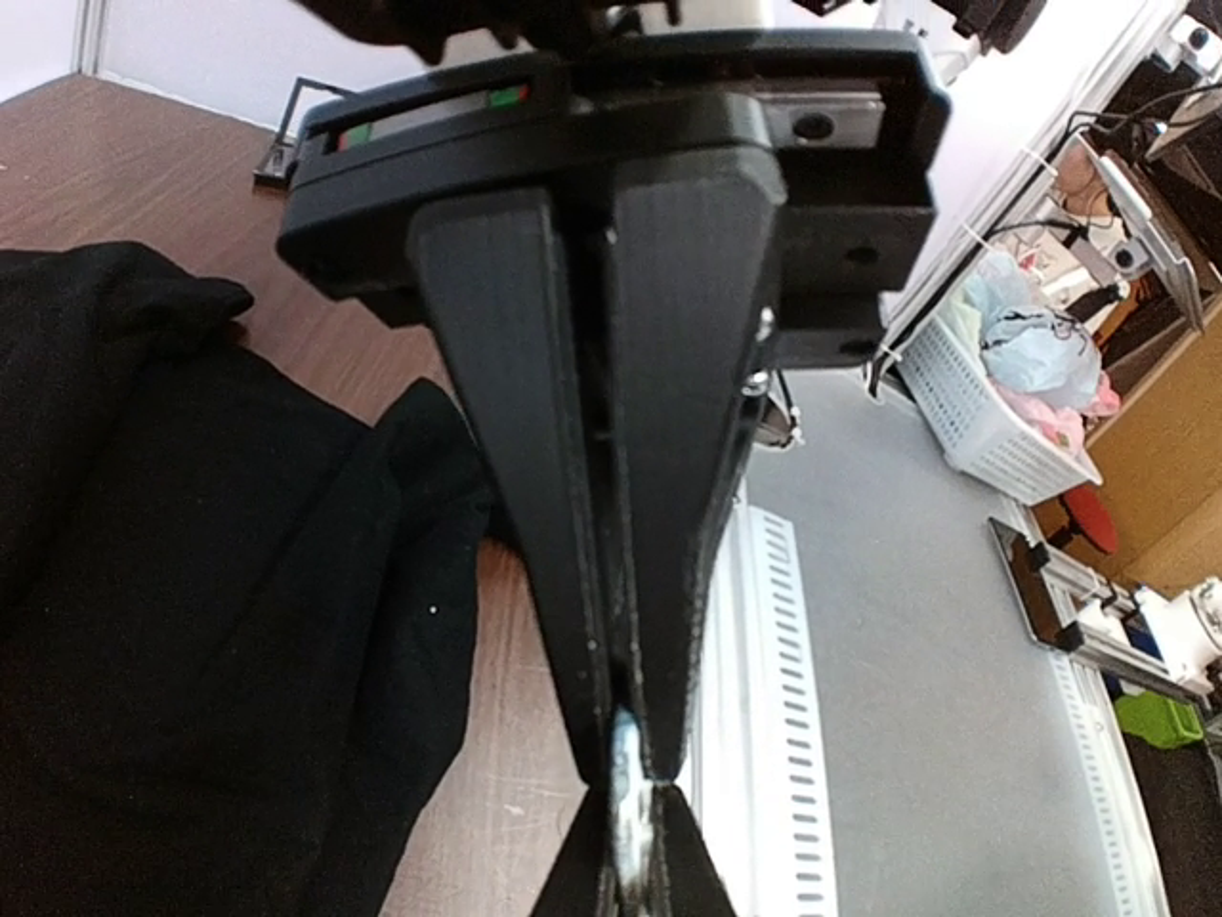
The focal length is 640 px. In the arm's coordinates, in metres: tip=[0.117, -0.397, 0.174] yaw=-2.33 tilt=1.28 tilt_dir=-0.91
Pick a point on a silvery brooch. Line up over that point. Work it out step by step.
Silvery brooch: pixel (627, 826)
Where the gripper would land: (442, 912)
Error right in the image ≈ -0.009 m (measured in the arm's xy plane; from this camera angle, the point appears right of the landing spot)
Error up in the image ≈ -0.009 m (measured in the arm's xy plane; from this camera angle, the point appears above the landing spot)
Image right, in the arm's axes = (cos(yaw), sin(yaw)) = (cos(-2.33), sin(-2.33)) = (-0.688, -0.725)
Image up, in the arm's axes = (-sin(yaw), cos(yaw)) = (0.725, -0.688)
Move = error right × image right + error up × image up = -0.009 × (-0.688, -0.725) + (-0.009) × (0.725, -0.688) = (0.000, 0.013) m
New position = tip + move = (0.117, -0.397) + (0.000, 0.013) = (0.117, -0.384) m
Distance to move = √(0.000² + 0.013²) = 0.013 m
Lined up to begin with (within 0.02 m)? 0.013 < 0.02, so yes
